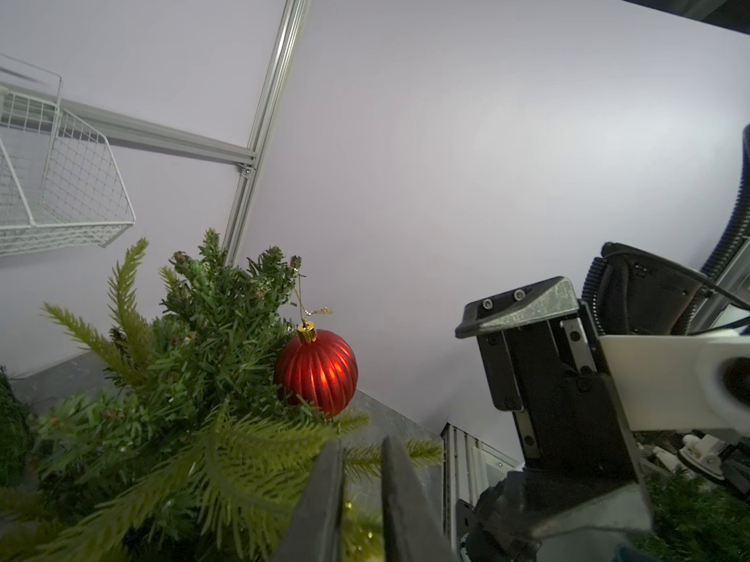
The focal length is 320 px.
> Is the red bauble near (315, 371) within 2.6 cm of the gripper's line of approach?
No.
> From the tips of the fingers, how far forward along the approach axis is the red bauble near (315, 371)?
0.09 m.
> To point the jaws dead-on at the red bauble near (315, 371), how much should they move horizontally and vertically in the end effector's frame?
0.02 m left and 0.05 m down.
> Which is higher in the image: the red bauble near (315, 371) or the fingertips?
The red bauble near (315, 371).
